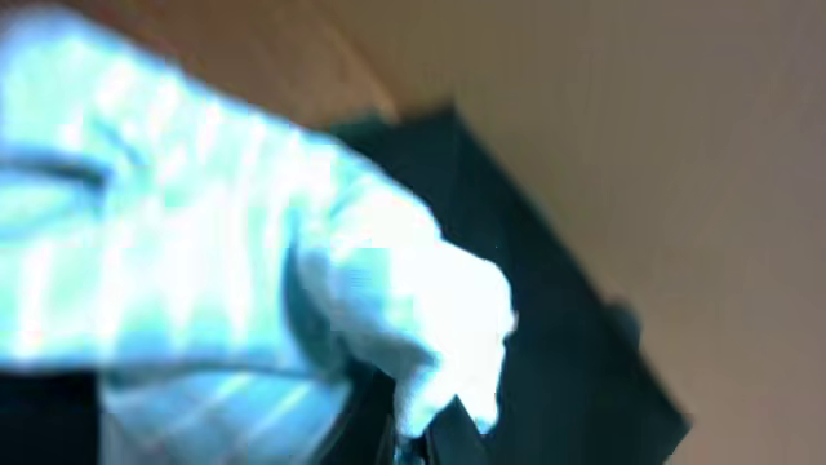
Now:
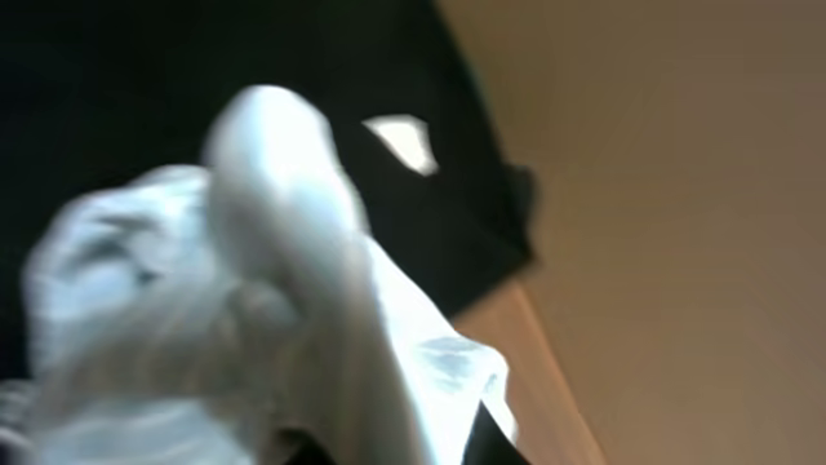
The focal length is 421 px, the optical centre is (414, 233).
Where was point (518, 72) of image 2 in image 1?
[569, 194]
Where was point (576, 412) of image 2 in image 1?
out of view
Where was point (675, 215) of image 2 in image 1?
[785, 325]
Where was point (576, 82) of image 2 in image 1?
[638, 198]
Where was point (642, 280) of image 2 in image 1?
[754, 399]
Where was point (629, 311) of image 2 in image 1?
[743, 435]
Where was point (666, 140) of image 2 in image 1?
[758, 248]
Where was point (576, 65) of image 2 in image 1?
[636, 182]
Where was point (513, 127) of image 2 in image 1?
[570, 247]
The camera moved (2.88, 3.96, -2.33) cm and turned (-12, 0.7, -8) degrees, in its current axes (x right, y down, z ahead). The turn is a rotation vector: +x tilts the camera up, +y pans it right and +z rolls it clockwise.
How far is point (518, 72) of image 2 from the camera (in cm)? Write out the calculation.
In image 1: (569, 194)
Lens distortion: small
With the camera's turn undone = (569, 194) rotated by (12, -0.7, 8) degrees = (579, 125)
Shift in x = 579 - 518 = 61 px
Pixels from centre = 579 - 414 = 165 px
Depth = (focal length × move right - pixels from centre × move ahead) / shift = (421 × 2.88 - 165 × (-2.33)) / 61 = (1212.48 - (-384.45)) / 61 = 1596.93 / 61 = 26.2 cm
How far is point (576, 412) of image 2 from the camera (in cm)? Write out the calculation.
In image 1: out of view, so can't triangulate
Depth by eye ≈ 41.3 cm
